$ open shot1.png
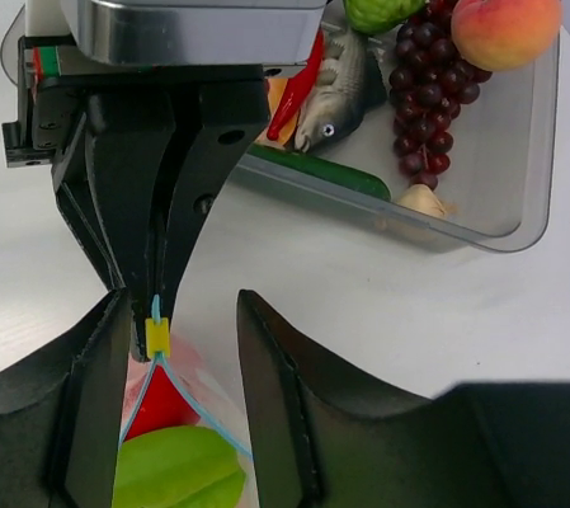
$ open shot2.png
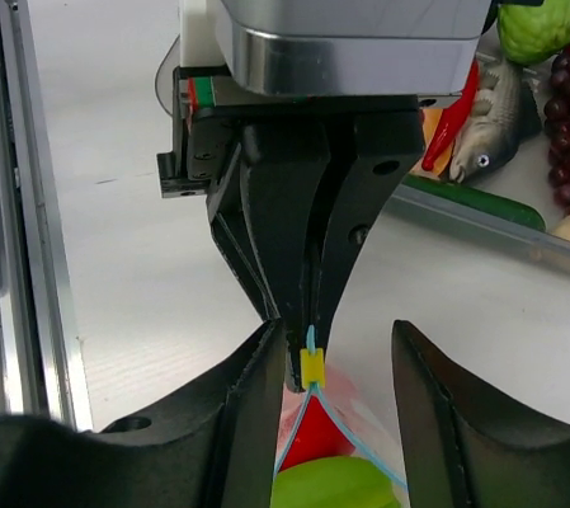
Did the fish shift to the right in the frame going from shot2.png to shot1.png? No
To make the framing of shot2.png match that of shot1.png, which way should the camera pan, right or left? Right
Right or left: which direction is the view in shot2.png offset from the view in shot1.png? Left
